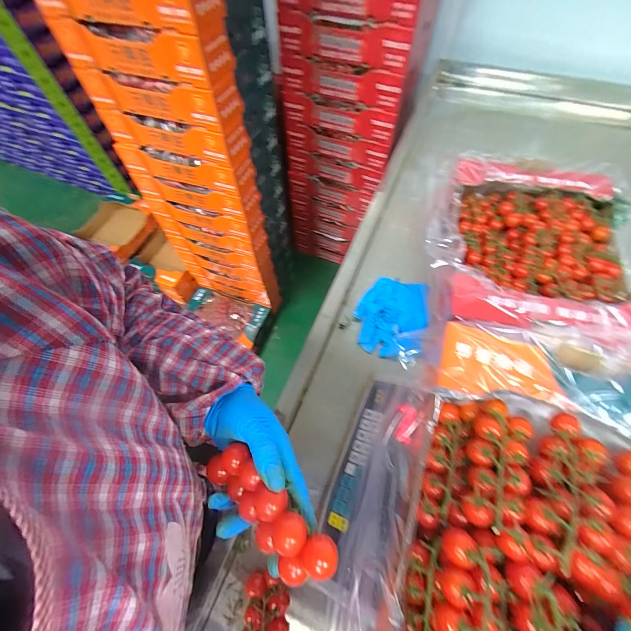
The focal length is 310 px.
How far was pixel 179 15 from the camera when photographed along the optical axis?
0.572m

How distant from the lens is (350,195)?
1.219m

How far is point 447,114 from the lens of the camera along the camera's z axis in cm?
92.4

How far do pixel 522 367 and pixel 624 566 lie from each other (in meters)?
0.169

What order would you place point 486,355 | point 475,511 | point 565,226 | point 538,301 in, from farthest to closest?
point 565,226
point 538,301
point 486,355
point 475,511

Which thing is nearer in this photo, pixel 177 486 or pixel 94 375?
pixel 94 375

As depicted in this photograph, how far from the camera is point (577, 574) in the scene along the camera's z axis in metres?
0.246

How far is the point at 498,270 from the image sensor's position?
56.2cm

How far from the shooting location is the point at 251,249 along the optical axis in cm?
106.3

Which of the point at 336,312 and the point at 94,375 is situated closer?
the point at 94,375

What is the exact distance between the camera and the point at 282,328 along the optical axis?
4.857 ft

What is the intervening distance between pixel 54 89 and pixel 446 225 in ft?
5.654

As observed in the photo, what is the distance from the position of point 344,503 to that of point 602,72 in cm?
178.4

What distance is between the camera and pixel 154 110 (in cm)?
73.8

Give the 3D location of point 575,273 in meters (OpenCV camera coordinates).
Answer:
(0.453, -0.073, 0.537)

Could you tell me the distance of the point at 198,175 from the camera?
87.5cm

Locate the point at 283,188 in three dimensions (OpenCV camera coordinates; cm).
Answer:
(-12.1, -48.5, 117.5)

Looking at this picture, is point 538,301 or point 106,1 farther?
point 106,1

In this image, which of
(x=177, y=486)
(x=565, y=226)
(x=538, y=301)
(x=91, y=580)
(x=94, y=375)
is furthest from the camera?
(x=565, y=226)

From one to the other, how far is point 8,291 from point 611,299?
72.3cm

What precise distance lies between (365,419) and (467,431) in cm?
15.7

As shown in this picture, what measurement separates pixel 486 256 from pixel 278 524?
0.563 meters

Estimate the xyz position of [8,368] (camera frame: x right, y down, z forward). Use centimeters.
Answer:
(-15.6, 2.7, 15.7)
